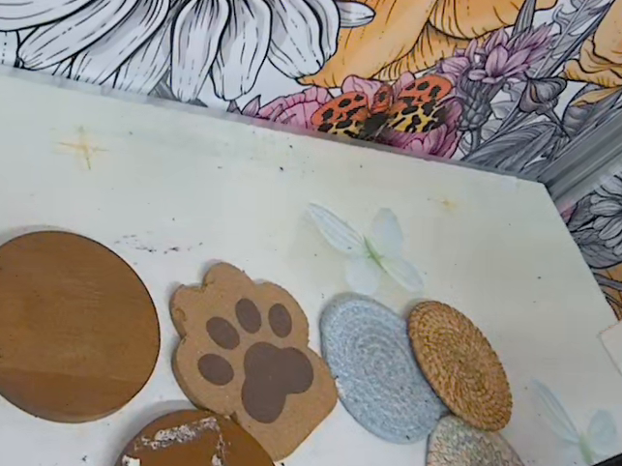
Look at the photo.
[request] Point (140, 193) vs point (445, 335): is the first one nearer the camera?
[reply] Yes
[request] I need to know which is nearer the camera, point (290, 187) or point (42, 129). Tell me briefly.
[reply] Point (42, 129).
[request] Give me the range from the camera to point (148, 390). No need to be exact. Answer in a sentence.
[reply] The camera is 368 mm from point (148, 390).
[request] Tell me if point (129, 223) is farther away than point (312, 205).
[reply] No
